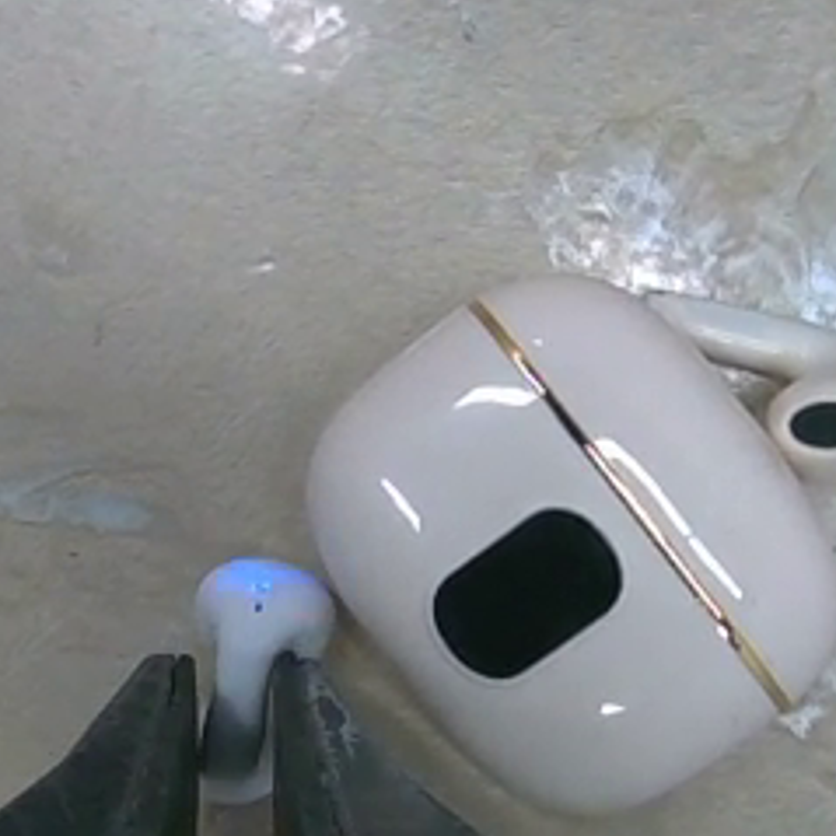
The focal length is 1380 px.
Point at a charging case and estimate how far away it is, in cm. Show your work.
Position in the image: (561, 526)
Endpoints: (471, 306), (794, 702)
Span in pixels = √((794 − 471)² + (702 − 306)²) = 511 px
Actual span ≈ 5.1 cm
Distance = focal length × actual span / span in pixels = 1380 × 5.1 / 511 = 13.8 cm
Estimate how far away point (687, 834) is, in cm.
15.9
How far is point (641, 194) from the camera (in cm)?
15.4
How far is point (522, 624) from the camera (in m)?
0.136
